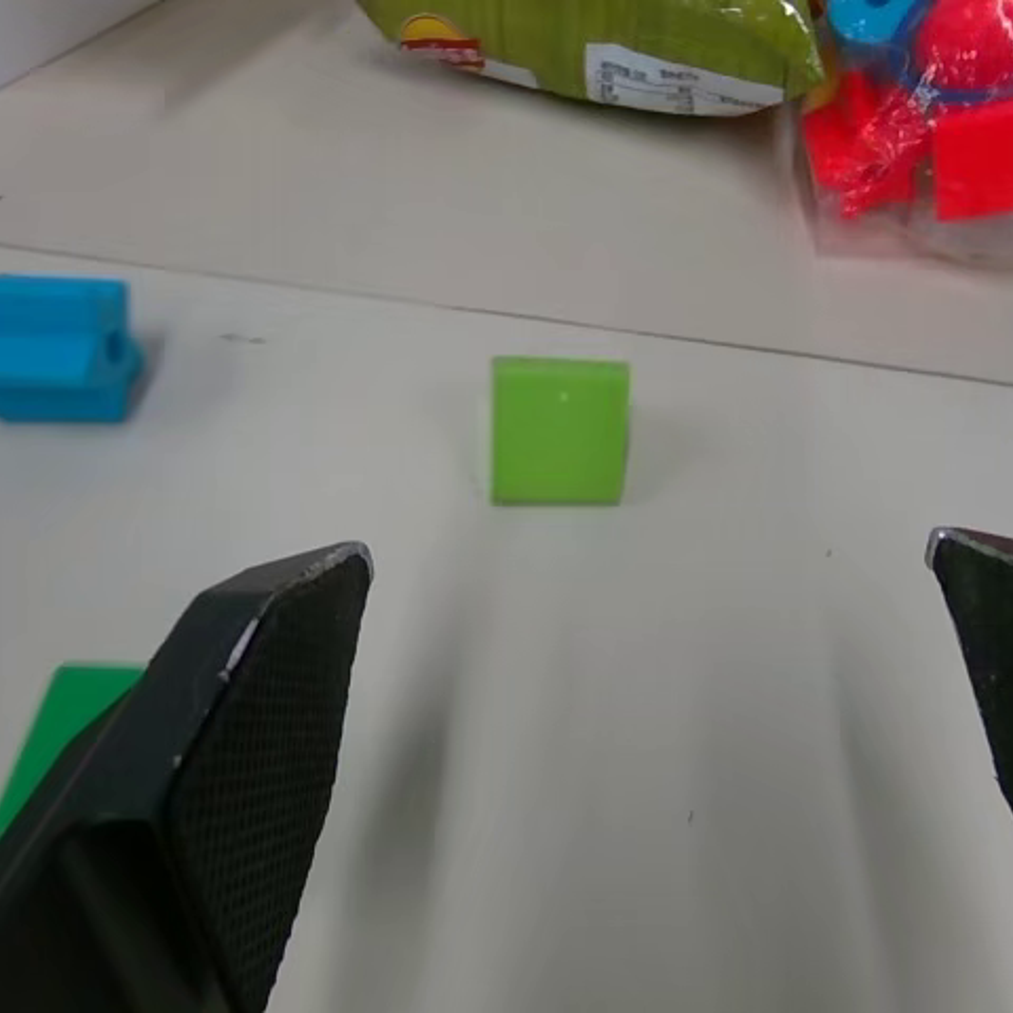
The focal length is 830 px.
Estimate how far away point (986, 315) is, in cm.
25.6
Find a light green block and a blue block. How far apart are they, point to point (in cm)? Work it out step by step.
Light green block: pixel (562, 410), depth ~ 17.7 cm
Blue block: pixel (47, 347), depth ~ 17.4 cm
Gap across the image ~ 11.0 cm
Depth gap = 17.7 - 17.4 = 0.3 cm
Distance = sqrt(gap across the image**2 + depth gap**2) = sqrt(11.0**2 + 0.3**2) = 11.0 cm
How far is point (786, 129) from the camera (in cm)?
31.9
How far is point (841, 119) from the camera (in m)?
0.269
